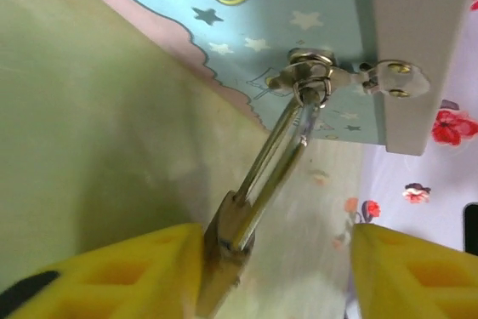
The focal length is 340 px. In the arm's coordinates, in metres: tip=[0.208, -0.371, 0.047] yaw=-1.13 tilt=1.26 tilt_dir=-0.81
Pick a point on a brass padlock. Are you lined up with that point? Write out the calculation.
Brass padlock: pixel (222, 259)
Going straight down, the gripper lands at: (235, 211)
Offset right in the picture ≈ -0.011 m
Offset up in the picture ≈ -0.009 m
Picture right, in the arm's axes = (cos(yaw), sin(yaw)) = (cos(-1.13), sin(-1.13)) = (0.427, -0.904)
Picture up, in the arm's axes = (-sin(yaw), cos(yaw)) = (0.904, 0.427)
Move = offset right × picture right + offset up × picture up = -0.011 × (0.427, -0.904) + (-0.009) × (0.904, 0.427) = (-0.013, 0.006) m
New position = tip + move = (0.208, -0.371) + (-0.013, 0.006) = (0.195, -0.365) m
Length of the move = √((-0.013)² + 0.006²) = 0.014 m
Lined up (within 0.02 m)? 0.014 < 0.02, so yes
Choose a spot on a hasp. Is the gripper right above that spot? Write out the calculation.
Hasp: pixel (314, 73)
Going straight down, the gripper lands at: (235, 211)
Offset right in the picture ≈ 0.000 m
Offset up in the picture ≈ 0.041 m
Picture right, in the arm's axes = (cos(yaw), sin(yaw)) = (cos(-1.13), sin(-1.13)) = (0.427, -0.904)
Picture up, in the arm's axes = (-sin(yaw), cos(yaw)) = (0.904, 0.427)
Move = offset right × picture right + offset up × picture up = 0.000 × (0.427, -0.904) + 0.041 × (0.904, 0.427) = (0.037, 0.018) m
New position = tip + move = (0.208, -0.371) + (0.037, 0.018) = (0.245, -0.353) m
Length of the move = √(0.037² + 0.018²) = 0.041 m
Lined up (within 0.02 m)? 0.041 ≥ 0.02, so no
